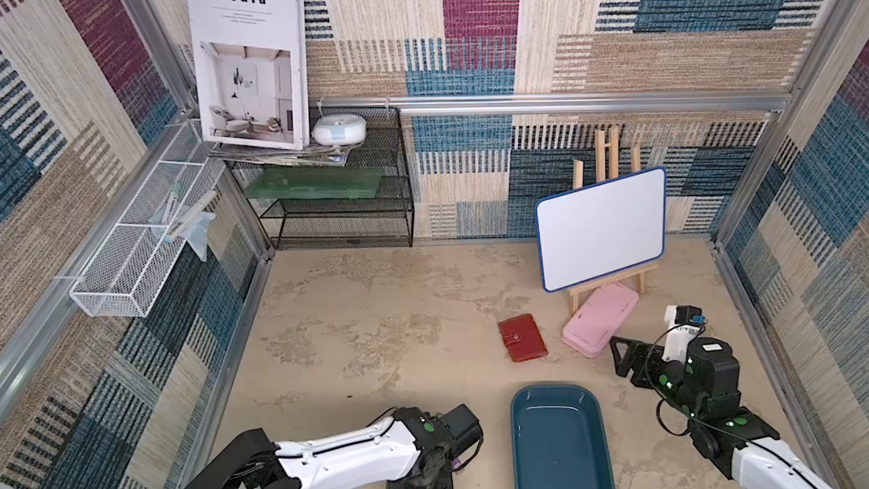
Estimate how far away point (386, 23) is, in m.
0.847
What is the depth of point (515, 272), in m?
1.172
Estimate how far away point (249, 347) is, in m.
1.051
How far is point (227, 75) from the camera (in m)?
0.807
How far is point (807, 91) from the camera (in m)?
0.932
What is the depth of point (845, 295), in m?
0.865
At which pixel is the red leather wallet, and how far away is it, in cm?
(525, 340), 103.1 cm
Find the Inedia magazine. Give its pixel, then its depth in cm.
(253, 89), 81.0 cm
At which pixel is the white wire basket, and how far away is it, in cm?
(125, 276), 71.8 cm
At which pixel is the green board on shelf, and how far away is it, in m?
(270, 182), 1.018 m
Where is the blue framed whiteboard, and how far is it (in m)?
(611, 228), 0.954 m
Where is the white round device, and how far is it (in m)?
(329, 130), 0.869 m
